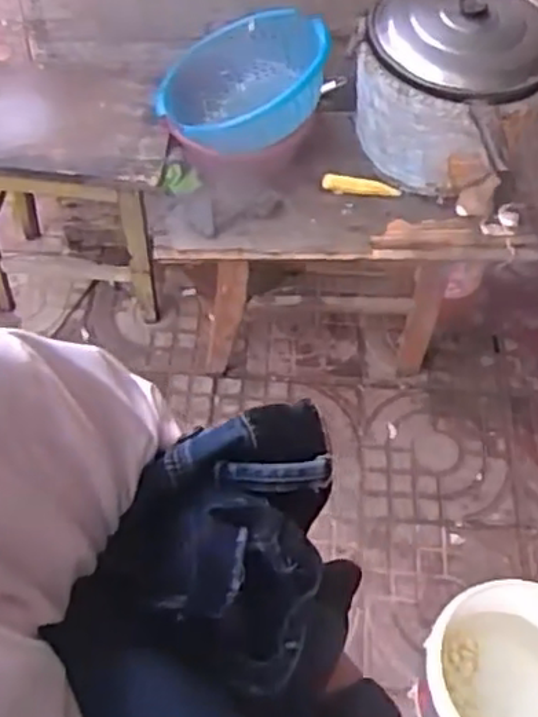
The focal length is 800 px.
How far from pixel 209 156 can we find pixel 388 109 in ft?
1.087

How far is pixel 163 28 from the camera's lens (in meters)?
1.528

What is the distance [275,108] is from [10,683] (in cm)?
120.2

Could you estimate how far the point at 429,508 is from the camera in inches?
62.28

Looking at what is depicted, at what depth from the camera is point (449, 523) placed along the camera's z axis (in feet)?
5.134

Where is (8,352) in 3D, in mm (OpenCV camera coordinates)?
(-93, -2, 284)

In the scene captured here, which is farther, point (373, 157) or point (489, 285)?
point (489, 285)

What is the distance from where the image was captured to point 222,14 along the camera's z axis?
1513 mm

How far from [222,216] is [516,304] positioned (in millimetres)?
802

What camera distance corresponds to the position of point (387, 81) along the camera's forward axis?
127.1 centimetres

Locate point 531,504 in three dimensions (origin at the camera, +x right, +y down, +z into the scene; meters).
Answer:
(0.520, 0.288, 1.599)

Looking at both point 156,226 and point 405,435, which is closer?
point 156,226

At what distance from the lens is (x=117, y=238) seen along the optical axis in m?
1.886

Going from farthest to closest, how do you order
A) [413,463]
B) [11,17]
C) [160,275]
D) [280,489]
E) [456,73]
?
1. [11,17]
2. [160,275]
3. [413,463]
4. [456,73]
5. [280,489]

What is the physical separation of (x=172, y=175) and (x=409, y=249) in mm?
437

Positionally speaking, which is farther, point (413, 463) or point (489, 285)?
point (489, 285)

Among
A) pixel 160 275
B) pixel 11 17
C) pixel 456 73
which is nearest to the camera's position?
pixel 456 73

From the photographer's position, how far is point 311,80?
1.302 meters

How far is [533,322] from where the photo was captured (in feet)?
5.888

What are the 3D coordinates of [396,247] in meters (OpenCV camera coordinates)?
(0.227, -0.198, 1.409)

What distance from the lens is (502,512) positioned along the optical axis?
1587mm

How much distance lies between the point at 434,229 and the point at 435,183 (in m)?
0.080

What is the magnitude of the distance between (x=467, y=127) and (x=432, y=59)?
0.415 feet
